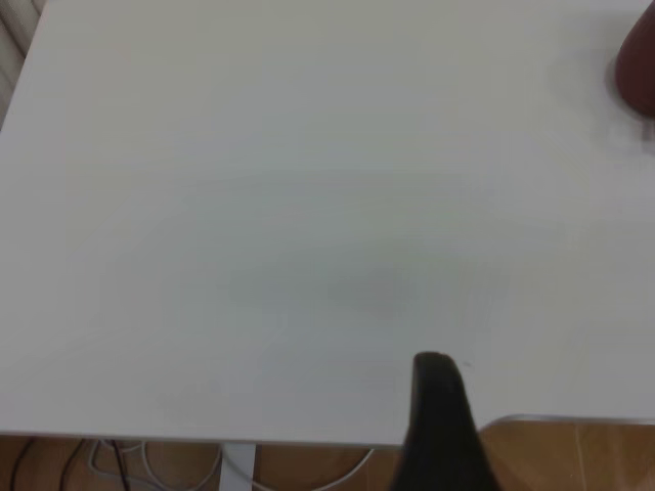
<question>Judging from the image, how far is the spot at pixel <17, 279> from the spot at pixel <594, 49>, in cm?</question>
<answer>54.5</answer>
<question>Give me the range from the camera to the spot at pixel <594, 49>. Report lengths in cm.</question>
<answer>59.7</answer>
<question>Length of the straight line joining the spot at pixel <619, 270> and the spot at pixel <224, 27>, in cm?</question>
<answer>42.0</answer>
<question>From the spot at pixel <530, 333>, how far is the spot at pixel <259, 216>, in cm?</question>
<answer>23.3</answer>
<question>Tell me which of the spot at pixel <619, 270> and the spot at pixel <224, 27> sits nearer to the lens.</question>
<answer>spot at pixel <619, 270></answer>
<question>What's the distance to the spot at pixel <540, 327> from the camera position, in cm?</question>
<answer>47.4</answer>
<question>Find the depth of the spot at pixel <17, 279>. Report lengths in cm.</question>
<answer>49.4</answer>
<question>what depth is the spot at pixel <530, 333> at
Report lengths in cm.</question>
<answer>47.2</answer>
